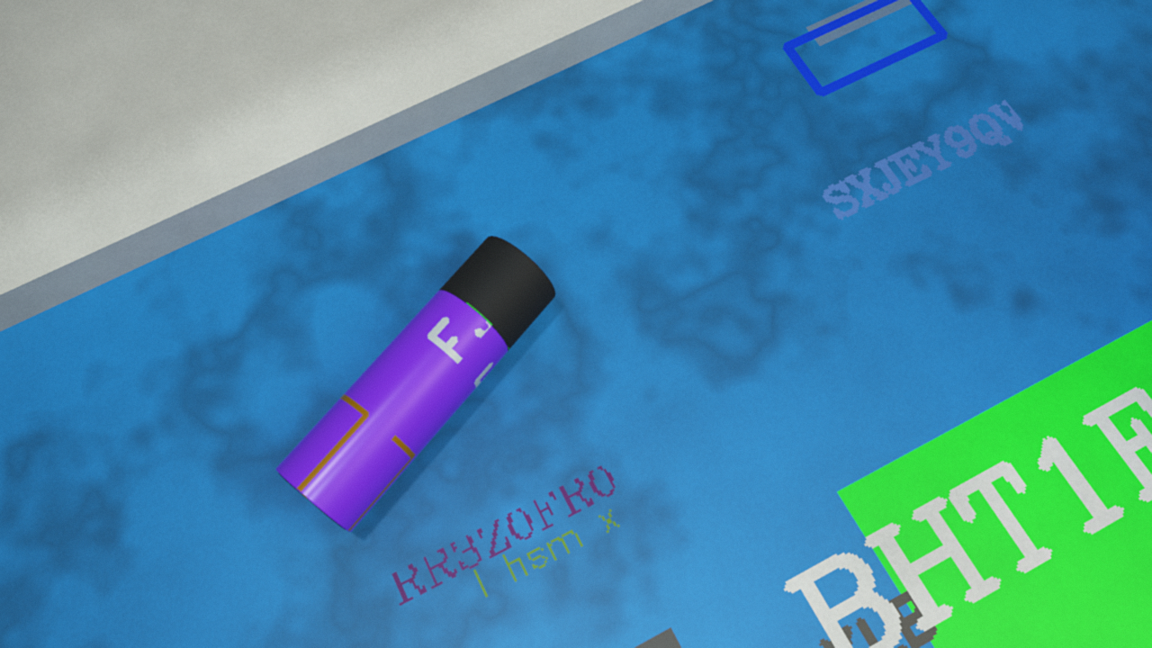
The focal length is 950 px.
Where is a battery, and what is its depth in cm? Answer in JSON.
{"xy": [418, 382], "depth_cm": 20.2}
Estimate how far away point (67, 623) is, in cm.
20.5
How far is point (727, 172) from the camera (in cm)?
24.2
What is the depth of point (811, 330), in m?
0.226
